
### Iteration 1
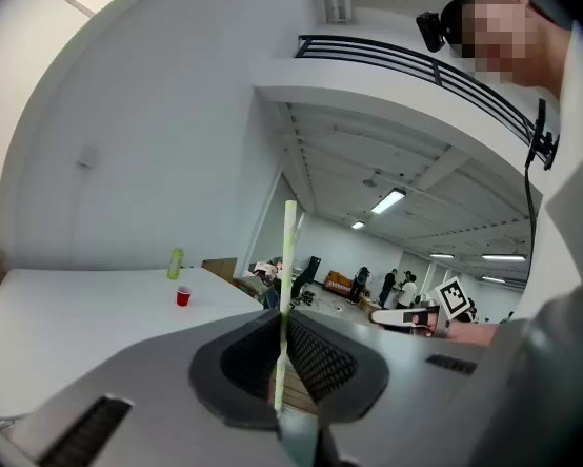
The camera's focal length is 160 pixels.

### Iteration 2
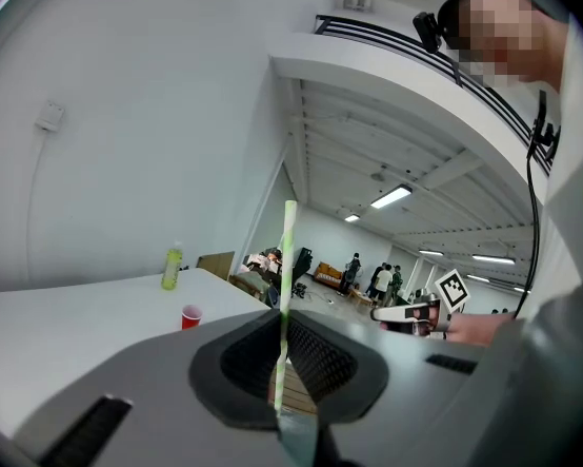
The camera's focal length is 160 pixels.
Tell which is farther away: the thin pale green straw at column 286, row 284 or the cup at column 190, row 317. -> the cup
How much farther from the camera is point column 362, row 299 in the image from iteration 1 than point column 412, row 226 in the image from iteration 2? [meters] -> 1.05 m
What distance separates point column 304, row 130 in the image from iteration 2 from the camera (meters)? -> 2.04 m
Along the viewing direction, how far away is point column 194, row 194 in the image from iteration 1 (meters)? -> 1.01 m
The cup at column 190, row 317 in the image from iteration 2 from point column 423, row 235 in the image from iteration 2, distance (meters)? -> 5.55 m
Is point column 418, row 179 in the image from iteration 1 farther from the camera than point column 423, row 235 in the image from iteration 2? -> no
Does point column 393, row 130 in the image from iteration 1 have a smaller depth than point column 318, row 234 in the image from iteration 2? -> yes
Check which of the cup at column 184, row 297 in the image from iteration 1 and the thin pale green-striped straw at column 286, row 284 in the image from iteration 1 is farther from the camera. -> the cup
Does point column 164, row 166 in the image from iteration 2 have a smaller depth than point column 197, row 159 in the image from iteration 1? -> yes
